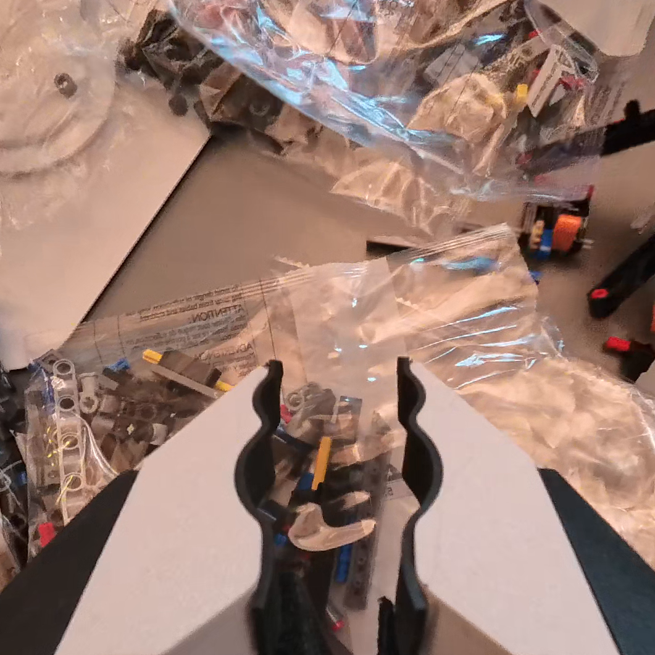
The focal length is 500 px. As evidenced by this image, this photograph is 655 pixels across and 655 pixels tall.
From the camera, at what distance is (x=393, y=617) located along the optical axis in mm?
159

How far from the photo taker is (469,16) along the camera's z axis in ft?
0.81

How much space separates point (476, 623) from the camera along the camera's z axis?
0.193 ft

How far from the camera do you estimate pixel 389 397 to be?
0.622 ft

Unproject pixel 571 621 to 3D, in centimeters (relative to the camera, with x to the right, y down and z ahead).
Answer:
(3.3, 3.9, 5.9)

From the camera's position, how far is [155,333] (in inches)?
8.20

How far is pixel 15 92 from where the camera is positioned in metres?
0.24

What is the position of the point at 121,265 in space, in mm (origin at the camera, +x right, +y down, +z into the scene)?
(-87, -22, 224)

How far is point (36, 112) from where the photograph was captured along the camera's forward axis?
0.24 m

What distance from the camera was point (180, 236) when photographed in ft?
0.75

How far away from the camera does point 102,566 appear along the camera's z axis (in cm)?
6.9
